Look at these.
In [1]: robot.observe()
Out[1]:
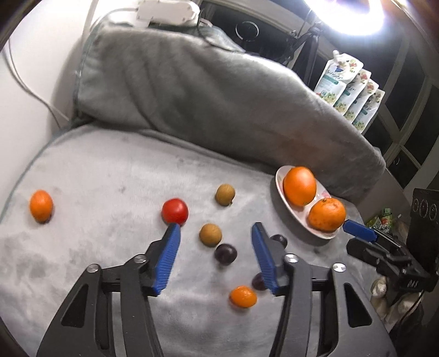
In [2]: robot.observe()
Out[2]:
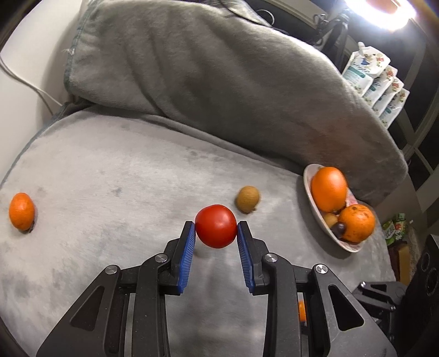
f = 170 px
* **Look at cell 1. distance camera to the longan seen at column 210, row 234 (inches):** 7.3
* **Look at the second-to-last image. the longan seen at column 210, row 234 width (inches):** 1.1
